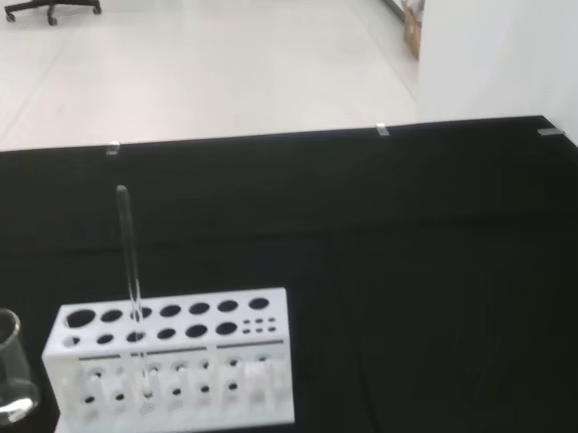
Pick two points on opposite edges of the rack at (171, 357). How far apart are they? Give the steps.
Physical size ≈ 22.9 cm
Edge pixels: (48, 375), (291, 355)
Size in the image = √((291 - 48)² + (375 - 355)²) = 244 px
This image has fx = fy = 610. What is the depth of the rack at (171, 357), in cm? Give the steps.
Distance = focal length · physical size / size in the image = 610 · 22.9 / 244 = 57.2 cm
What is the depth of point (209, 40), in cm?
399.5
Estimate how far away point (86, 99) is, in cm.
318.3
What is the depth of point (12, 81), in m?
3.390
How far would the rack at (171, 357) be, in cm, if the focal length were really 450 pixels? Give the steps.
Distance = focal length · physical size / size in the image = 450 · 22.9 / 244 = 42.2 cm
